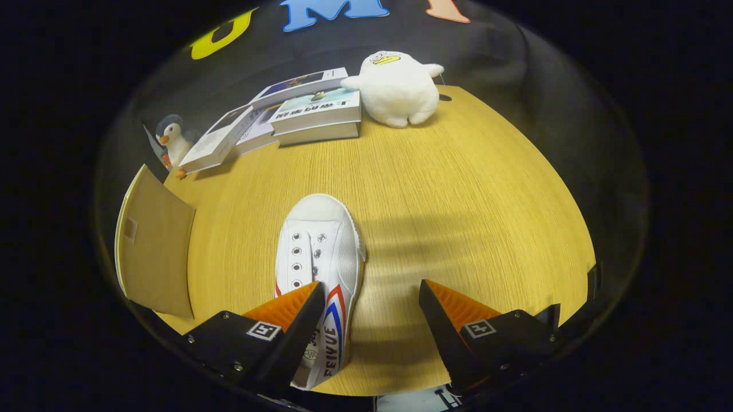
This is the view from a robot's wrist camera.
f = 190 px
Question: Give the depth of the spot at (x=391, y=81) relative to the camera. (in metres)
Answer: 0.238 m

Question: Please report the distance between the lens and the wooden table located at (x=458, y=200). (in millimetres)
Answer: 223 mm

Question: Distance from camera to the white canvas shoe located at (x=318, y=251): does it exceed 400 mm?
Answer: no

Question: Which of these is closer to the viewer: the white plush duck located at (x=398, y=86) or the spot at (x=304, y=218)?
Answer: the spot at (x=304, y=218)

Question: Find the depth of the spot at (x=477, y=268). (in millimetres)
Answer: 176 mm

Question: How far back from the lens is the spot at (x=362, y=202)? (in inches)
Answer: 9.2 in

